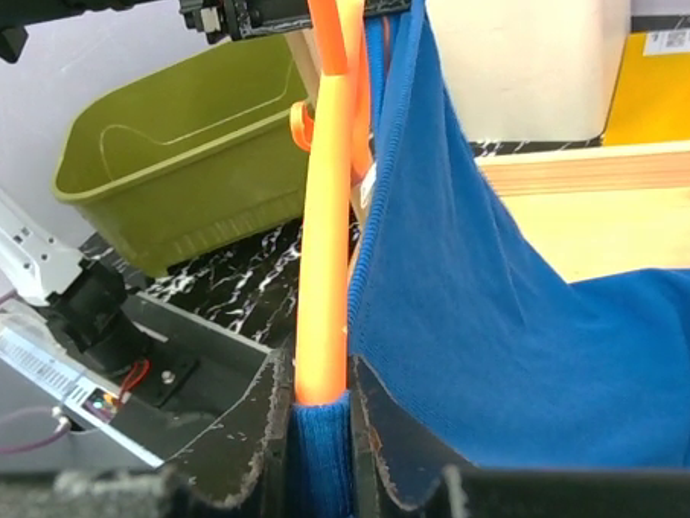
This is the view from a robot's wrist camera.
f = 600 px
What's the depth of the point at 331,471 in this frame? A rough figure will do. 106 millimetres.
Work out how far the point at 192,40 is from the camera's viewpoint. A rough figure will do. 1055 millimetres.
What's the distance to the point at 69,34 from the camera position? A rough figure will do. 883 millimetres.
